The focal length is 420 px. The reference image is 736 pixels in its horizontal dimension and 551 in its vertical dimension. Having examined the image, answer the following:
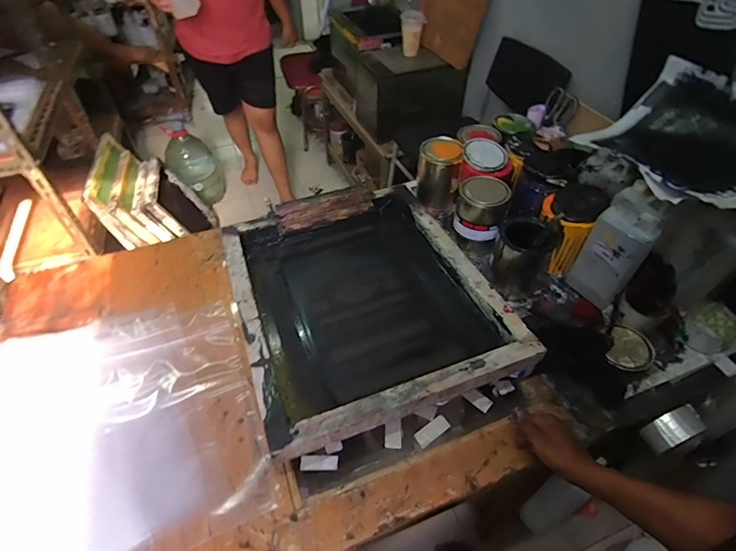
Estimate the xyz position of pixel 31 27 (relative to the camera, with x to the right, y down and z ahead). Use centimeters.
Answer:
(-115.5, -84.9, 144.6)

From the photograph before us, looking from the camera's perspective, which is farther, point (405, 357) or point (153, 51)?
point (153, 51)

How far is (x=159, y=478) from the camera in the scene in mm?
640

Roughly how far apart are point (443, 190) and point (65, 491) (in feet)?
3.104

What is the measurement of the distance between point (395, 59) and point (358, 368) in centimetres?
129.8

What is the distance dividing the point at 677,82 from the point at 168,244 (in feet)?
3.904

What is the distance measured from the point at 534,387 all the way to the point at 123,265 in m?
0.882

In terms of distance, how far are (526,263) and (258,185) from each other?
179.8 centimetres

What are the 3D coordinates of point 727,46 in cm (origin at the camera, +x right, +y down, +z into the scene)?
(74.5, -47.6, 87.4)

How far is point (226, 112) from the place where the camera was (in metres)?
1.988

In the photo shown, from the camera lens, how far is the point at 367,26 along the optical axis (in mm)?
1692

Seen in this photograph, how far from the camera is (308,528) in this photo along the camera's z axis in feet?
1.980

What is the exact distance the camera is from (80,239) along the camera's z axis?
4.551 feet

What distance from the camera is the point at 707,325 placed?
0.822 meters

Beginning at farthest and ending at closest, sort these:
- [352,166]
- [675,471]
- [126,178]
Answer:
1. [352,166]
2. [126,178]
3. [675,471]

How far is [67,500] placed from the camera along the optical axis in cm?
67.5

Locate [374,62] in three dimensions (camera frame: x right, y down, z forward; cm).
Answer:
(2.5, -77.3, 153.3)

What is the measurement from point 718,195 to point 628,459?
0.682 metres

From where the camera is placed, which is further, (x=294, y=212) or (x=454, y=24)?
(x=454, y=24)

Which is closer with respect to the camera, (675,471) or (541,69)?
(675,471)

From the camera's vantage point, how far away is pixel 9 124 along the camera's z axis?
1.106m

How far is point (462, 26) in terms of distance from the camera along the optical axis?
144.3cm

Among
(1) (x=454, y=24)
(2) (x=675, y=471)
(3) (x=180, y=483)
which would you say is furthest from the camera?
(1) (x=454, y=24)
